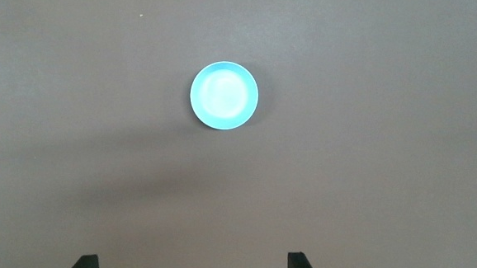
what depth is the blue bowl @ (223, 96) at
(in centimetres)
The camera is 60.1 centimetres from the blue bowl @ (223, 96).
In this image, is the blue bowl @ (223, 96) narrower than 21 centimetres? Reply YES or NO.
YES.
